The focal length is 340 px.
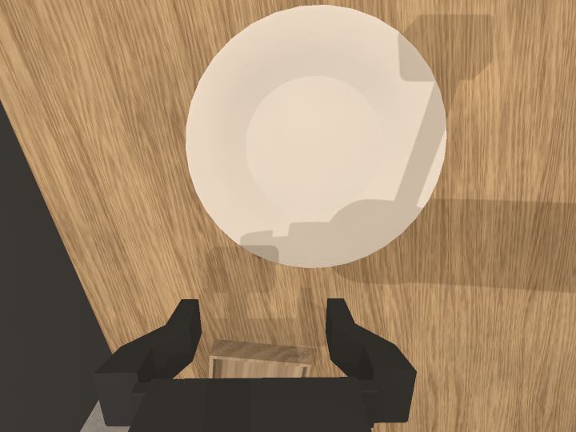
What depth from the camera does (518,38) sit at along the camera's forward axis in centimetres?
23.1

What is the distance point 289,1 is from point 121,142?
15.4cm

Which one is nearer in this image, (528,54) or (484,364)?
(528,54)

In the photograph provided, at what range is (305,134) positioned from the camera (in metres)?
0.25

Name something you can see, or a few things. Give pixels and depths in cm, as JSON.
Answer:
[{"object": "plate", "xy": [316, 136], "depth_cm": 24.9}]

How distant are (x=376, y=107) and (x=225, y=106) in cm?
10.6

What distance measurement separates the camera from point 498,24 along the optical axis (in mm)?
228

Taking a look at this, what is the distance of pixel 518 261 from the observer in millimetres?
292

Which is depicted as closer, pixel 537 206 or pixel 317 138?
pixel 317 138

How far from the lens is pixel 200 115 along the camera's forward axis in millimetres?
228

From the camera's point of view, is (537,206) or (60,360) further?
(60,360)

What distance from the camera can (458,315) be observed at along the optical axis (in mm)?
312

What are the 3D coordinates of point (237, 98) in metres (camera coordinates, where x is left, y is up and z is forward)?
(0.035, 0.080, 0.233)

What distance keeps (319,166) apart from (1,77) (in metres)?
0.23

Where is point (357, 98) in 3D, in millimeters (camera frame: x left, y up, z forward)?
(-49, 82, 240)

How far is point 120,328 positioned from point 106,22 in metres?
0.25

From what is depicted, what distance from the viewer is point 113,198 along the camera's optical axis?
0.27 metres

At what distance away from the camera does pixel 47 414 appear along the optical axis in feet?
1.96
